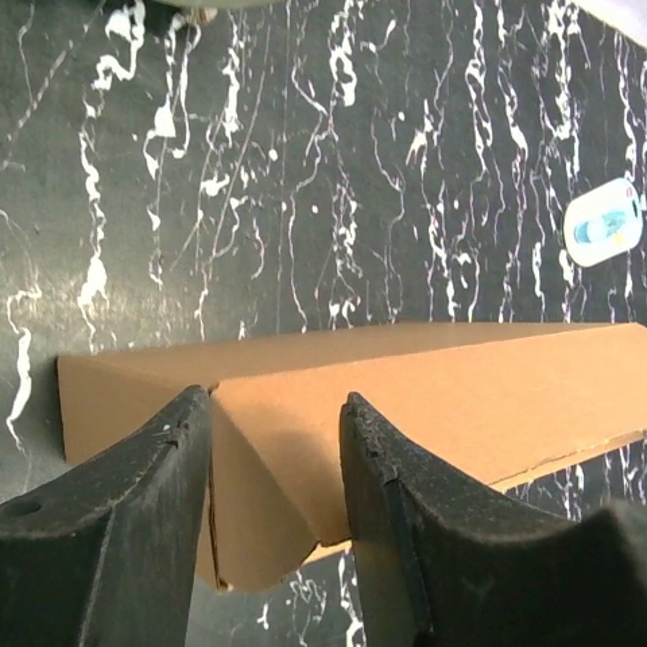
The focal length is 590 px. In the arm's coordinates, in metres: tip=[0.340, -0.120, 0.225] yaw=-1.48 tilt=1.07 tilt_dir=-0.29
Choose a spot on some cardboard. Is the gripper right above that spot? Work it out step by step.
Cardboard: pixel (519, 396)
Spot straight below the gripper: (113, 388)
Gap right in the image ~ 0.123 m
Gap up in the image ~ -0.002 m
Image right, in the arm's axes = (cos(yaw), sin(yaw)) = (cos(-1.48), sin(-1.48)) = (0.091, -0.996)
Image up, in the arm's axes = (-sin(yaw), cos(yaw)) = (0.996, 0.091)
Move = gap right * image right + gap up * image up = 0.123 * (0.091, -0.996) + (-0.002) * (0.996, 0.091) = (0.009, -0.123) m
Target = tip + move = (0.340, -0.120) + (0.009, -0.123) = (0.349, -0.243) m
Distance to move = sqrt(0.009**2 + (-0.123)**2) = 0.123 m
Lined up (within 0.02 m)? 0.123 >= 0.02, so no
